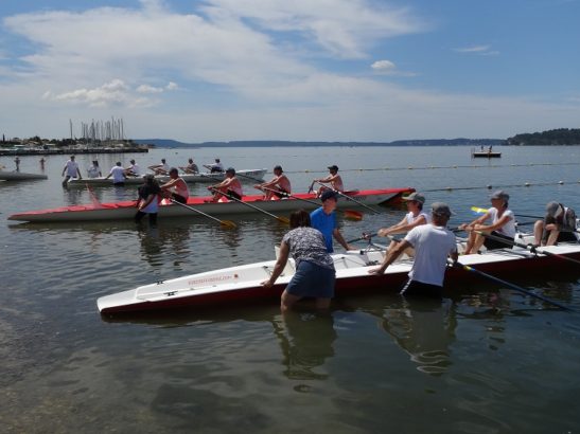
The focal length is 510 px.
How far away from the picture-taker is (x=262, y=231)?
16.0 meters

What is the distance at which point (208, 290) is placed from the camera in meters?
7.89

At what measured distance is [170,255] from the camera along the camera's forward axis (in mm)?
12229

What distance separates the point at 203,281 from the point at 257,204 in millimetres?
10598

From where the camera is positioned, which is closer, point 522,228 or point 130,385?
point 130,385

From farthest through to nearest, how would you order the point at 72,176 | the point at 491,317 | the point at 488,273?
the point at 72,176, the point at 488,273, the point at 491,317

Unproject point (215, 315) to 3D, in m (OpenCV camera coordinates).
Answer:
(-1.11, 1.48, 7.64)

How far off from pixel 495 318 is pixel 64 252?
981cm

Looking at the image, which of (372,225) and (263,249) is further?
(372,225)

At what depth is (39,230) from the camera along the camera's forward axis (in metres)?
15.5

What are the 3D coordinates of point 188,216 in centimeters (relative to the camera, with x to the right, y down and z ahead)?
(-357, -2, 1800)

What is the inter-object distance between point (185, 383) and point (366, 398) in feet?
6.30

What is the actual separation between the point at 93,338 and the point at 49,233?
9353 millimetres

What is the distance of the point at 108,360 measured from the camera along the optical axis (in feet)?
20.0

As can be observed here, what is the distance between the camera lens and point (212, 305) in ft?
26.0

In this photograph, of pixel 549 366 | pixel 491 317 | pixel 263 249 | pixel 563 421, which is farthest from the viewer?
pixel 263 249

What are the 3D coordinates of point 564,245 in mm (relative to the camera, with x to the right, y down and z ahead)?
(5567, 571, 10296)

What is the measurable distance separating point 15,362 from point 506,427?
5.36 metres

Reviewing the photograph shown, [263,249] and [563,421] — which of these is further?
[263,249]

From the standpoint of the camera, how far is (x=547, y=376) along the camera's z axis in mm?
5623

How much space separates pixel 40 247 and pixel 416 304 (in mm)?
9726

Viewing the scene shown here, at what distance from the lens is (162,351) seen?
20.8 ft

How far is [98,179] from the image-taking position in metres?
29.4
